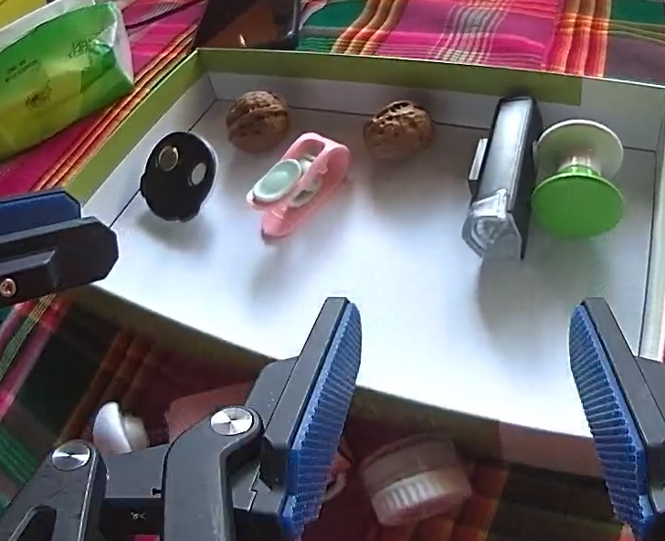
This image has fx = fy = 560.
point column 140, row 394 camera distance:
8.1 inches.
more distant of point column 0, row 47 / point column 233, row 298:
Point column 0, row 47.
measured depth of point column 210, row 372:
7.8 inches.
point column 99, row 162 z distance from camera:
9.8 inches.
point column 106, row 393 depth:
8.3 inches.
